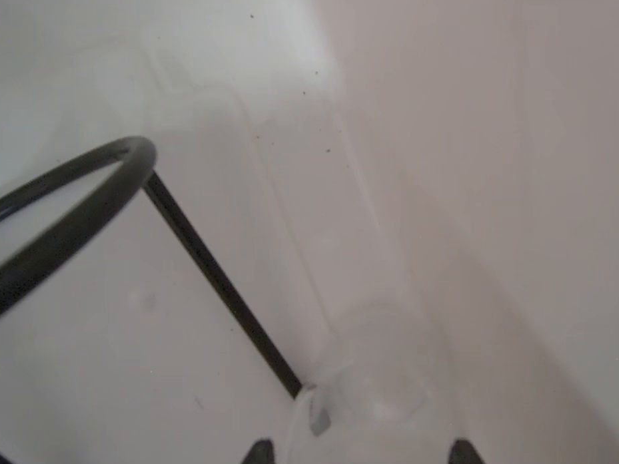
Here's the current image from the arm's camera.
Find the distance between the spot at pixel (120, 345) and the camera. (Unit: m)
roughly 0.152 m
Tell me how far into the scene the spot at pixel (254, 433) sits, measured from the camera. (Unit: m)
roughly 0.166 m
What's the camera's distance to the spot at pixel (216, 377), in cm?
roughly 16.0 cm
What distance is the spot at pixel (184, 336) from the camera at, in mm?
roughly 155 mm
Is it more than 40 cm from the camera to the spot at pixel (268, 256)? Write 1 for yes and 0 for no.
0
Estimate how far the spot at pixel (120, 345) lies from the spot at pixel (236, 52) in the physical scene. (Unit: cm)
roughly 9.3 cm
